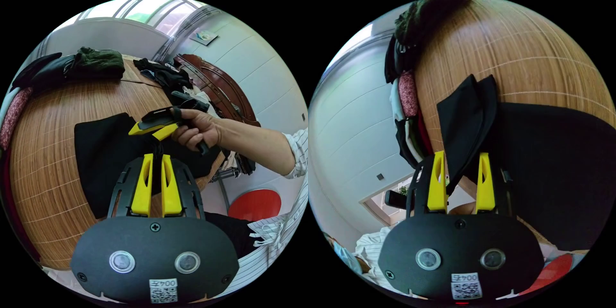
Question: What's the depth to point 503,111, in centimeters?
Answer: 13 cm.

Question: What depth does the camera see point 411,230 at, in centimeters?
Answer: 4 cm.

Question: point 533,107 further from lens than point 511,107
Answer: No.

